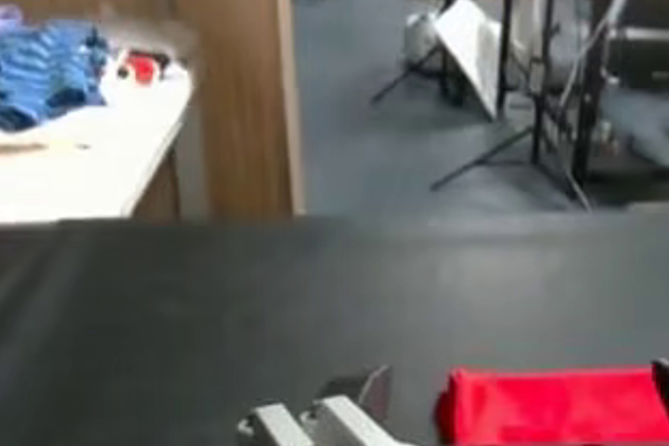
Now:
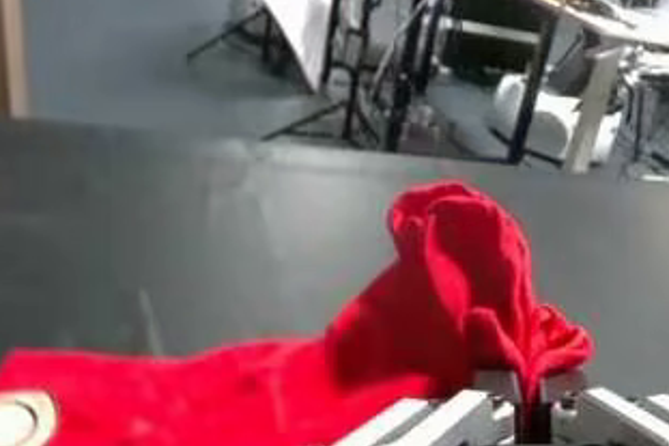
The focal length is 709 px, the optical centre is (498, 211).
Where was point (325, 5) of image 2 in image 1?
[495, 33]
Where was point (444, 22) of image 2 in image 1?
[608, 32]
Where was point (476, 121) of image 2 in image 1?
[654, 130]
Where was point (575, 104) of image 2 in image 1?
out of view
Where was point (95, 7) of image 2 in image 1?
hidden
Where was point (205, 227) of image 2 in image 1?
[553, 313]
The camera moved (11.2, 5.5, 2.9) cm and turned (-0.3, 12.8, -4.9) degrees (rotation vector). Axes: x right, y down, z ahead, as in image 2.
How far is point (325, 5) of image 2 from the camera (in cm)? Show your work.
Match in image 1: (495, 33)
Lens distortion: small
With the camera's turn undone = (495, 33) rotated by (0.3, -12.8, 4.9) degrees = (350, 18)
Parallax in x = 350 - 325 = 25 px
Pixels from centre = 350 - 498 = -148 px
Depth = (focal length * move right - pixels from centre * move ahead) / parallax = (709 * 11.2 - (-148) * 2.9) / 25 = (7940.8 - (-429.2)) / 25 = 8370 / 25 = 334.8 cm
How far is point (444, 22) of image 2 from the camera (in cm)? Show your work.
Match in image 1: (608, 32)
Lens distortion: small
With the camera's turn undone = (608, 32) rotated by (0.3, -12.8, 4.9) degrees = (464, 33)
Parallax in x = 464 - 444 = 20 px
Pixels from centre = 464 - 498 = -34 px
Depth = (focal length * move right - pixels from centre * move ahead) / parallax = (709 * 11.2 - (-34) * 2.9) / 20 = (7940.8 - (-98.6)) / 20 = 8039.4 / 20 = 402.0 cm
